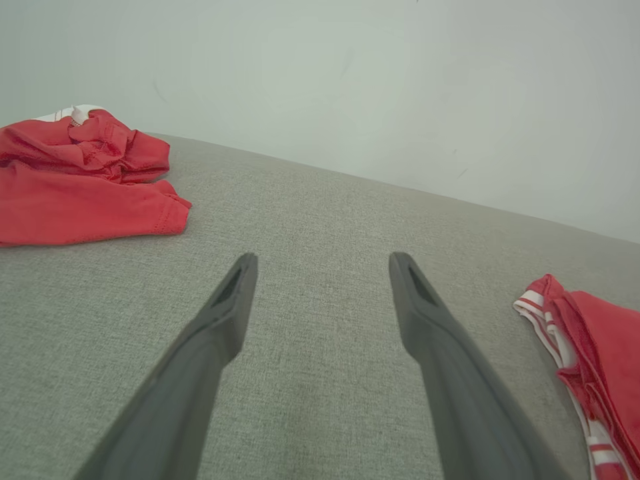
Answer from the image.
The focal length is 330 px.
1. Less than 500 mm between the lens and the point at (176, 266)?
Yes
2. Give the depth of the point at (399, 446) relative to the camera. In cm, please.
Close to 16.6 cm.
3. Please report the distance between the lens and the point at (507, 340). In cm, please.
About 23.7 cm.
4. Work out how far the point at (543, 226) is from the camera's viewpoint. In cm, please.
The camera is 46.0 cm from the point at (543, 226).
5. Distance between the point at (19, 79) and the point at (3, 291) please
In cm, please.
That's roughly 62.2 cm.
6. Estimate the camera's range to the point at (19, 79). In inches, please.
That's 22.6 in.
